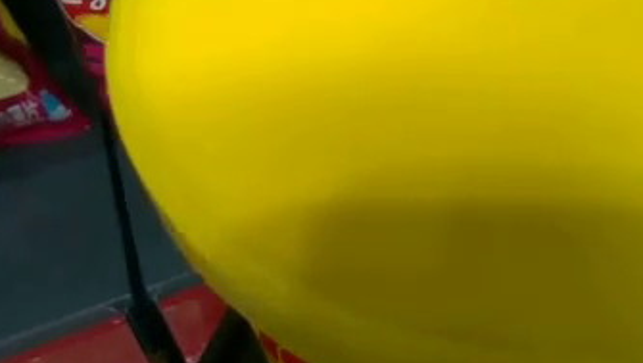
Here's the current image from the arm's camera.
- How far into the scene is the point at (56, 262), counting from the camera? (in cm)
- 35.9 centimeters
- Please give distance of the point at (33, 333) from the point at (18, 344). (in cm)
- 0.9 centimeters
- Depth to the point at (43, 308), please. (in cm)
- 33.4 centimeters
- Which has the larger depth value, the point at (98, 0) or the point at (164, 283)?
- the point at (164, 283)
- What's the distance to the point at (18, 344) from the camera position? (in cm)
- 32.0 centimeters
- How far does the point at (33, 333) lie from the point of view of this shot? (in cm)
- 32.3 centimeters
